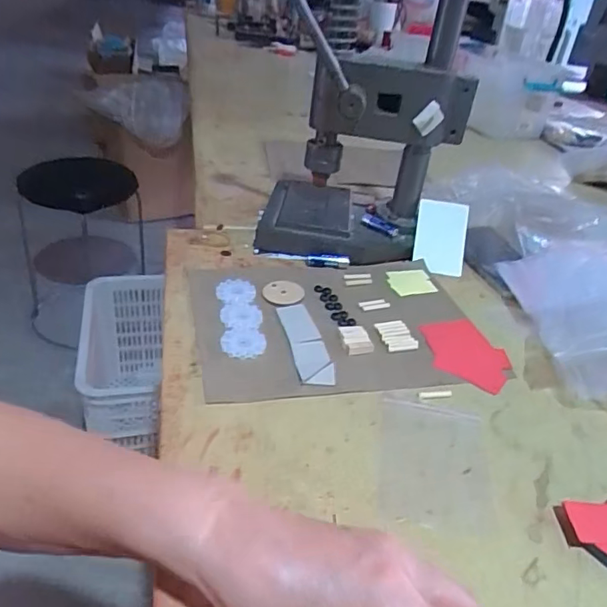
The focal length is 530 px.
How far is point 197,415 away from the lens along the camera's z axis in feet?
1.316

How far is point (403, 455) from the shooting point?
1.297ft

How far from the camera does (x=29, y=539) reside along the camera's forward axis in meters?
0.277

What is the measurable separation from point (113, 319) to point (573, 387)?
1181mm

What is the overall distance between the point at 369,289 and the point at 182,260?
8.26 inches

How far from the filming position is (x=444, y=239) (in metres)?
0.648

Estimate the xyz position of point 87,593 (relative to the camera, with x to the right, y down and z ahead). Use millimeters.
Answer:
(-404, 542, 997)

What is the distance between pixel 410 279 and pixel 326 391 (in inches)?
8.82

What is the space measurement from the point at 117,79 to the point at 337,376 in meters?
2.180

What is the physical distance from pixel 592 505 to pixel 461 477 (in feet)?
0.285

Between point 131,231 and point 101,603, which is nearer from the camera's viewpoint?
point 101,603

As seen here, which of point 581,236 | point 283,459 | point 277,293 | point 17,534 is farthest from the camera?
point 581,236

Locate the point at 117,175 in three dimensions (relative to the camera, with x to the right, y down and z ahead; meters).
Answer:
(-0.479, -0.330, 1.372)

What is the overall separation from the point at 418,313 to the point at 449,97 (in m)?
0.244

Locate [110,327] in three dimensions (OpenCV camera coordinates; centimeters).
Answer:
(-51.3, 6.5, 142.0)

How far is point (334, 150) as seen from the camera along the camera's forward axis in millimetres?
634

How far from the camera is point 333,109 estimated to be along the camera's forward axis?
1.991 ft

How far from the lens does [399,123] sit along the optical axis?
24.27 inches

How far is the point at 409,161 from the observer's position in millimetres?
633

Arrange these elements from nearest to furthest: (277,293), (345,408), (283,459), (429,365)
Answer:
(283,459)
(345,408)
(429,365)
(277,293)

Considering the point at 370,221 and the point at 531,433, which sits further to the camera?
the point at 370,221

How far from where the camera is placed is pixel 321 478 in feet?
1.210

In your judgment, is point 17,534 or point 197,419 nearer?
point 17,534
